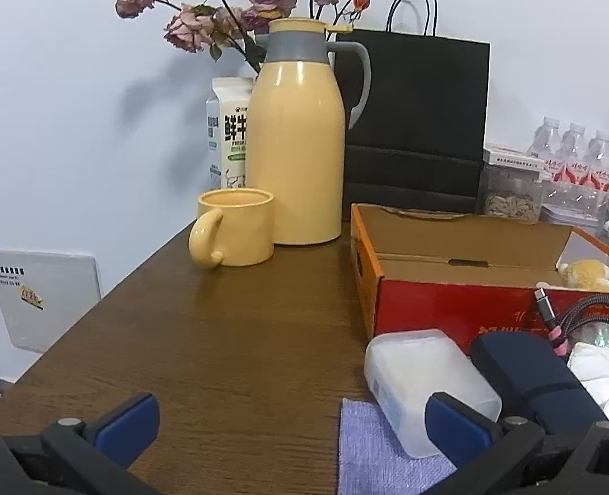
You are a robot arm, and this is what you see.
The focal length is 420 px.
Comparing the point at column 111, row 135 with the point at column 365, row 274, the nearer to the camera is the point at column 365, row 274.
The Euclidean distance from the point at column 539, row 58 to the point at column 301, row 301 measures 67 cm.
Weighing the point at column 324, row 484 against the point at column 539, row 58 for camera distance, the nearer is the point at column 324, row 484.
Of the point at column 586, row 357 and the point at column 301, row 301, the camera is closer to the point at column 586, row 357.
